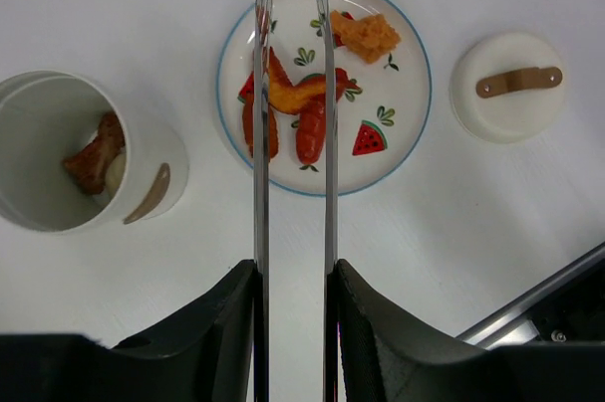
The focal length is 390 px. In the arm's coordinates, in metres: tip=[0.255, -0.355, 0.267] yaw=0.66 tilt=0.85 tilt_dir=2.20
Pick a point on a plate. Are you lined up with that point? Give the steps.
Plate: at (405, 129)
Spot straight below the gripper: (286, 231)
Gap right in the image ≈ 0.118 m
Gap up in the image ≈ 0.101 m
Image right, in the arm's axes = (cos(yaw), sin(yaw)) = (cos(0.66), sin(0.66)) = (0.790, 0.613)
Image up, in the arm's axes = (-sin(yaw), cos(yaw)) = (-0.613, 0.790)
Move = gap right × image right + gap up × image up = 0.118 × (0.790, 0.613) + 0.101 × (-0.613, 0.790) = (0.031, 0.152) m
Target = tip + move = (0.255, -0.355) + (0.031, 0.152) = (0.286, -0.203) m
Distance to move = √(0.031² + 0.152²) = 0.155 m
Lined up (within 0.02 m)? 0.155 ≥ 0.02, so no
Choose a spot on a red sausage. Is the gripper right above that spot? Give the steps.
Red sausage: at (311, 129)
Spot straight below the gripper: (286, 231)
Gap right in the image ≈ 0.023 m
Gap up in the image ≈ 0.096 m
Image right, in the arm's axes = (cos(yaw), sin(yaw)) = (cos(0.66), sin(0.66)) = (0.790, 0.613)
Image up, in the arm's axes = (-sin(yaw), cos(yaw)) = (-0.613, 0.790)
Move = gap right × image right + gap up × image up = 0.023 × (0.790, 0.613) + 0.096 × (-0.613, 0.790) = (-0.041, 0.090) m
Target = tip + move = (0.255, -0.355) + (-0.041, 0.090) = (0.214, -0.265) m
Distance to move = √((-0.041)² + 0.090²) = 0.099 m
Lined up (within 0.02 m)? 0.099 ≥ 0.02, so no
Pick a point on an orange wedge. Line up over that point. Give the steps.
Orange wedge: at (296, 94)
Spot straight below the gripper: (286, 231)
Gap right in the image ≈ 0.009 m
Gap up in the image ≈ 0.126 m
Image right, in the arm's axes = (cos(yaw), sin(yaw)) = (cos(0.66), sin(0.66)) = (0.790, 0.613)
Image up, in the arm's axes = (-sin(yaw), cos(yaw)) = (-0.613, 0.790)
Move = gap right × image right + gap up × image up = 0.009 × (0.790, 0.613) + 0.126 × (-0.613, 0.790) = (-0.070, 0.105) m
Target = tip + move = (0.255, -0.355) + (-0.070, 0.105) = (0.185, -0.250) m
Distance to move = √((-0.070)² + 0.105²) = 0.126 m
Lined up to begin with (within 0.02 m)? 0.126 ≥ 0.02, so no
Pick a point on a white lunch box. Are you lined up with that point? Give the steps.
White lunch box: at (37, 152)
Spot straight below the gripper: (286, 231)
Gap right in the image ≈ -0.195 m
Gap up in the image ≈ 0.067 m
Image right, in the arm's axes = (cos(yaw), sin(yaw)) = (cos(0.66), sin(0.66)) = (0.790, 0.613)
Image up, in the arm's axes = (-sin(yaw), cos(yaw)) = (-0.613, 0.790)
Move = gap right × image right + gap up × image up = -0.195 × (0.790, 0.613) + 0.067 × (-0.613, 0.790) = (-0.195, -0.067) m
Target = tip + move = (0.255, -0.355) + (-0.195, -0.067) = (0.060, -0.422) m
Distance to move = √((-0.195)² + (-0.067)²) = 0.206 m
Lined up (within 0.02 m)? 0.206 ≥ 0.02, so no
